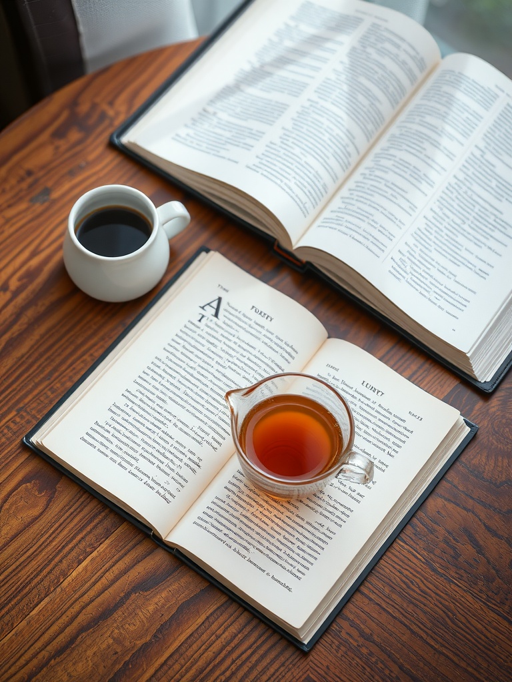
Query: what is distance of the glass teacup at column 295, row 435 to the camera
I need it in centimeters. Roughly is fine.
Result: About 76 cm.
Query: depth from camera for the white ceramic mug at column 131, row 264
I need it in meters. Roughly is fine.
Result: Around 0.77 m.
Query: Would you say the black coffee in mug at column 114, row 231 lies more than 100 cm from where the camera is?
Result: No.
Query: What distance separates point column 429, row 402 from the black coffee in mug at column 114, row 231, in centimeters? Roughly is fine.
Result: 29 cm or so.
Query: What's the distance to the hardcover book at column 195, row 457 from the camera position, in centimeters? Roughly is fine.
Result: Maybe 77 cm.
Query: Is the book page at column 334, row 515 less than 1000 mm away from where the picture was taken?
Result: Yes.
